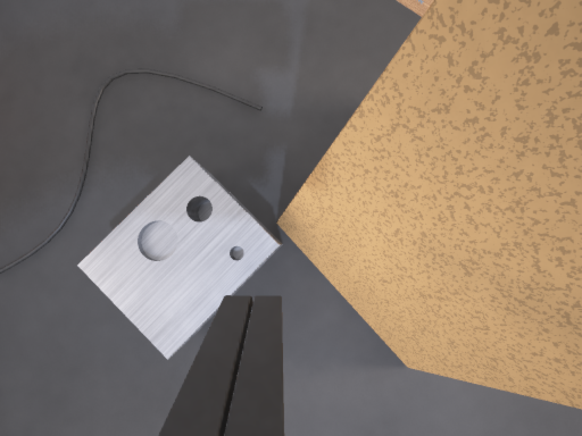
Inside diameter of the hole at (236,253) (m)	0.008
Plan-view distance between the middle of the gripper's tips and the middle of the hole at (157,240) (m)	0.066
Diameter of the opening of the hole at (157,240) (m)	0.022
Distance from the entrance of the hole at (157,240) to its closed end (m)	0.004
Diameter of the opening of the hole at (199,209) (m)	0.014
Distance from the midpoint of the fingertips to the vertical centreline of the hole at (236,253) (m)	0.024
